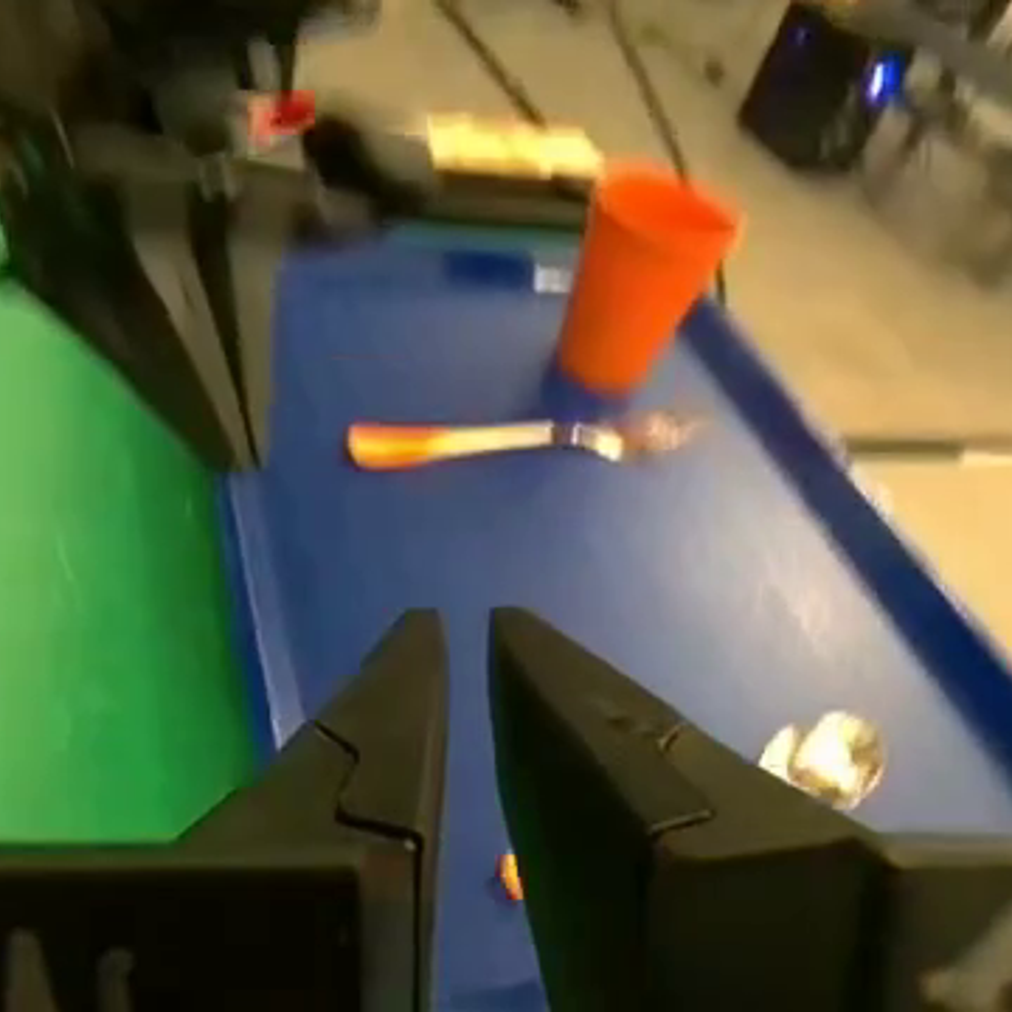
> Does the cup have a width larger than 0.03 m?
yes
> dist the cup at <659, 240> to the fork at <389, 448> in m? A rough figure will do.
The distance is about 0.17 m.
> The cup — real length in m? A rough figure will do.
I make the cup about 0.12 m.
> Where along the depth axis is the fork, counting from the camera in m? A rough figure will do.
Around 0.46 m.
